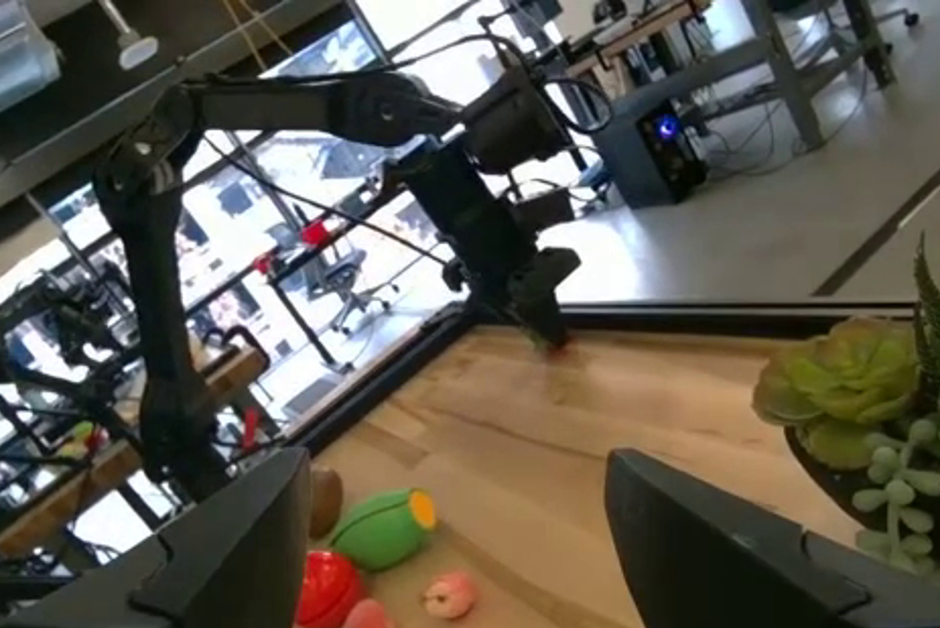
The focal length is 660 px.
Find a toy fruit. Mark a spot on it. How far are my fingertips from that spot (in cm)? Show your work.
Where the fingertips would meet: pixel (477, 474), depth ≈ 10.9 cm
Toy fruit: pixel (382, 529), depth ≈ 45.9 cm
Ahead = object depth − fingertip depth = 45.9 − 10.9 = 35.0 cm
Right of the fingertips ≈ -3.1 cm
Down from the fingertips ≈ 9.8 cm
Total distance = √(ahead² + right² + down²) = √(35.0² + (-3.1)² + 9.8²) = 36.5 cm
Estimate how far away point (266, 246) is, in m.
4.365
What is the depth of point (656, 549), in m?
0.091
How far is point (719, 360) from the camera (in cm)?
45.8
